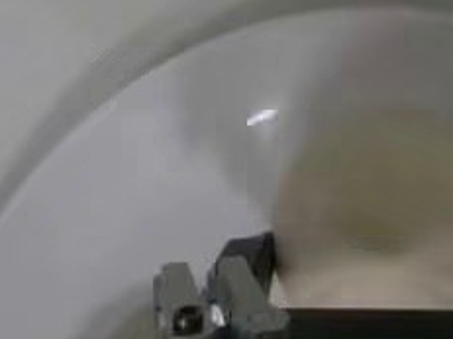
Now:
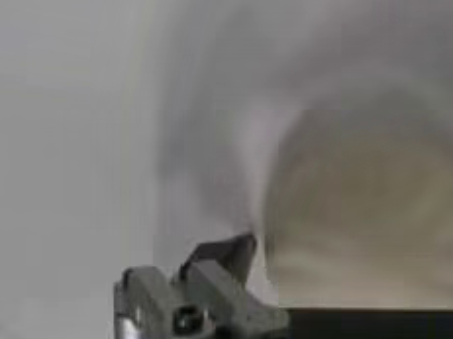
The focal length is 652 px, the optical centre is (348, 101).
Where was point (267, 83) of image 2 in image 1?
[51, 292]
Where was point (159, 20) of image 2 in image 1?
out of view
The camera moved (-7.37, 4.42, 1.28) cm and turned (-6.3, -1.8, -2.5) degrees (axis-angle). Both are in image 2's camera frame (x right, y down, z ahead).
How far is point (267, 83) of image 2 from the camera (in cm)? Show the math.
Same point in image 1: (51, 292)
Lens distortion: small
Corrected for the turn = (51, 292) rotated by (6.3, 1.8, 2.5) degrees = (76, 202)
Parallax in x = 76 - 267 = -191 px
Pixels from centre = 76 - 348 = -272 px
Depth = (focal length * move right - pixels from centre * move ahead) / parallax = (652 * (-7.37) - (-272) * 1.28) / (-191) = (-4805.24 - (-348.16)) / (-191) = -4457.08 / (-191) = 23.3 cm
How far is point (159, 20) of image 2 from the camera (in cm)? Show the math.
Same point in image 1: out of view, so can't triangulate
Depth by eye ≈ 24.7 cm
